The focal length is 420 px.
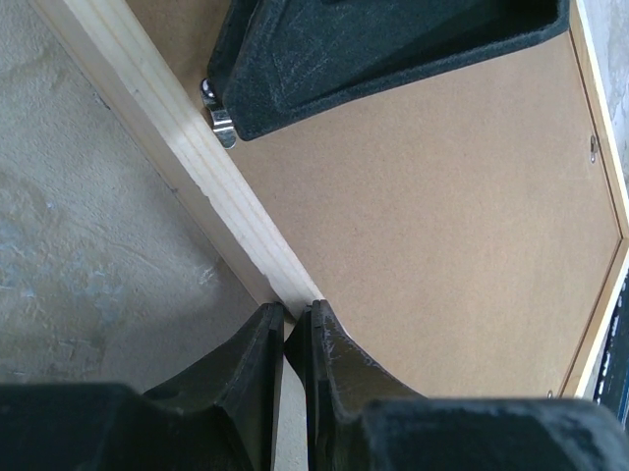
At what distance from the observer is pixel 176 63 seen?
134mm

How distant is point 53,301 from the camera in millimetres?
117

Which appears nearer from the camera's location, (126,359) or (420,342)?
(126,359)

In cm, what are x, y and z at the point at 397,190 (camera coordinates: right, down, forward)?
(3.9, -2.1, 19.9)

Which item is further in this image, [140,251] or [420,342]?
[420,342]

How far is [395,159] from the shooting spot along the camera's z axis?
19.7 cm

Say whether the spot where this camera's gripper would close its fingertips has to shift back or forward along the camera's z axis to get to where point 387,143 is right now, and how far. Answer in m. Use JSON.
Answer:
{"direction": "forward", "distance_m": 0.045}

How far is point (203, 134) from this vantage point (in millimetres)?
126

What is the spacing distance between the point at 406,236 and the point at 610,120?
332mm

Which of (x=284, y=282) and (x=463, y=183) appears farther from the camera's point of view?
(x=463, y=183)

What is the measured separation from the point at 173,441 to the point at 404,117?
0.184m

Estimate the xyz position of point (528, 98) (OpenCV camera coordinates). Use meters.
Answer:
(0.144, -0.092, 0.282)

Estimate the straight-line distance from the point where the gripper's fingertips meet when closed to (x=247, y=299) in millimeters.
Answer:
19

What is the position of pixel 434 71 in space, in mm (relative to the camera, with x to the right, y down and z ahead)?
(29, -40, 101)

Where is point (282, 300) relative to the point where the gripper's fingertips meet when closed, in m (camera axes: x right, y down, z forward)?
(-0.004, -0.004, -0.004)

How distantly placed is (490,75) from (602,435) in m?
0.261

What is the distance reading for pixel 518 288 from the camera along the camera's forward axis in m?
0.277

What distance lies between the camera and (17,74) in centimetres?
11.1

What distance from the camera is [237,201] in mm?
133

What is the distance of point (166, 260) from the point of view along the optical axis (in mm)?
136

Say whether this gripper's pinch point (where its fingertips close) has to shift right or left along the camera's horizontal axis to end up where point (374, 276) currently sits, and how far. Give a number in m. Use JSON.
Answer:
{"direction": "right", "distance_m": 0.034}

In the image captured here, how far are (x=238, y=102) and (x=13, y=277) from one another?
2.97 inches

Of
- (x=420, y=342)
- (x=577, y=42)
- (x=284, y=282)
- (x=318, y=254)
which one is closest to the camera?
(x=284, y=282)

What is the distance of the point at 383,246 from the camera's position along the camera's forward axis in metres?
0.193

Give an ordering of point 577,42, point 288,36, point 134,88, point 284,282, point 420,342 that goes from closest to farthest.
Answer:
point 288,36 < point 134,88 < point 284,282 < point 420,342 < point 577,42

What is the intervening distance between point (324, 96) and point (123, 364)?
9.8 centimetres
